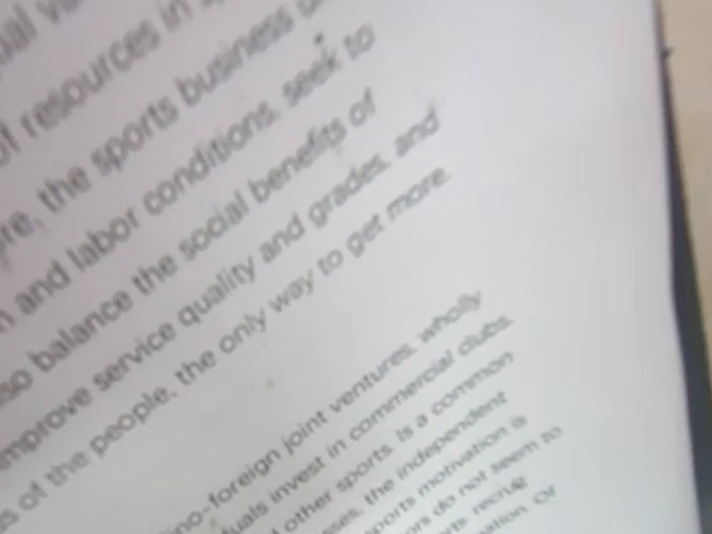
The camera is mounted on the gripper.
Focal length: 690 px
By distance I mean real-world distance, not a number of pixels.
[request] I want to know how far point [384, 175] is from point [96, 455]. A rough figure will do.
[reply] That's roughly 0.05 metres.
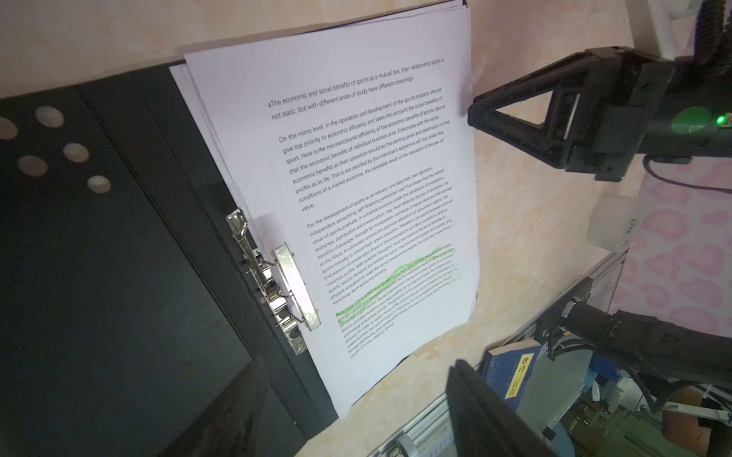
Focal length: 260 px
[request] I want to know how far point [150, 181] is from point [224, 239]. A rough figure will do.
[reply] That's roughly 0.05 metres.
